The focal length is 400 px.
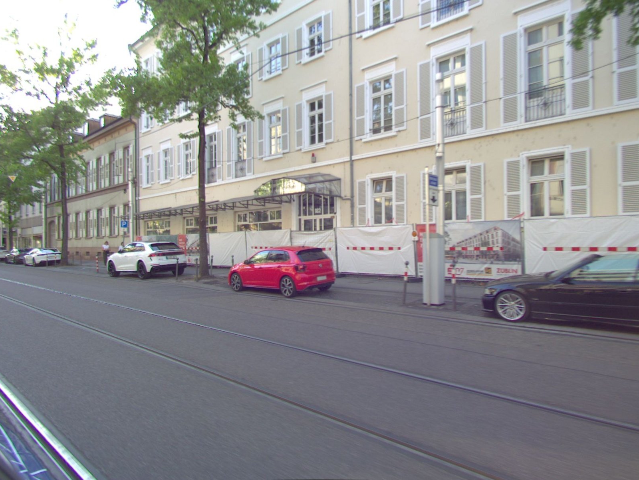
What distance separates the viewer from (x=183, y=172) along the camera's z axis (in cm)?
2627

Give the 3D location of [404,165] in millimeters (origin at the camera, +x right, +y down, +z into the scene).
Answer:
(3220, -2763, 15125)

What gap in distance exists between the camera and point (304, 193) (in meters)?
18.9

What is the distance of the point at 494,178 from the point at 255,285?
8.41 m

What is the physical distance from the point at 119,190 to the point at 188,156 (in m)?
10.6

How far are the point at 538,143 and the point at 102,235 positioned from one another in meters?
34.5

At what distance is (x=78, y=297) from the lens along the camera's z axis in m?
12.4

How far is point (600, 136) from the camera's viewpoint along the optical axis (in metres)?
11.0

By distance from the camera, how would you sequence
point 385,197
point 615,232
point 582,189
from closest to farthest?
point 615,232, point 582,189, point 385,197

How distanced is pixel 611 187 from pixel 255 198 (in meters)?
12.8

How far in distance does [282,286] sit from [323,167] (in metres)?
7.65

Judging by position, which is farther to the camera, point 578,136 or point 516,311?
point 578,136

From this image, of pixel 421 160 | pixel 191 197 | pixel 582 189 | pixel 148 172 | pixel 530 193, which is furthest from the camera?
pixel 148 172

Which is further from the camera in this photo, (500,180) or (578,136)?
(500,180)

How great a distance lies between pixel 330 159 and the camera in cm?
1759

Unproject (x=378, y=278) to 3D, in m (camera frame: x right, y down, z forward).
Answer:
(2.32, 1.48, 15.66)

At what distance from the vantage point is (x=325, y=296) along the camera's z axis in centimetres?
1181

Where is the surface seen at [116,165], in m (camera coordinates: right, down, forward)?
(-16.80, -6.00, 33.09)

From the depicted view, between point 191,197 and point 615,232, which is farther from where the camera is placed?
point 191,197

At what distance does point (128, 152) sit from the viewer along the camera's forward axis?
1261 inches

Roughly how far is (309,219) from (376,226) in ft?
12.5

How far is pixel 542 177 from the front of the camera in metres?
12.1

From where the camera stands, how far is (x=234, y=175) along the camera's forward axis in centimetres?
2241
